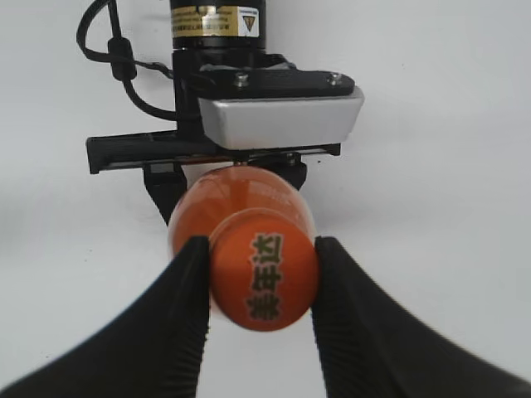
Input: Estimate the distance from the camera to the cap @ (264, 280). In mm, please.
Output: 104 millimeters
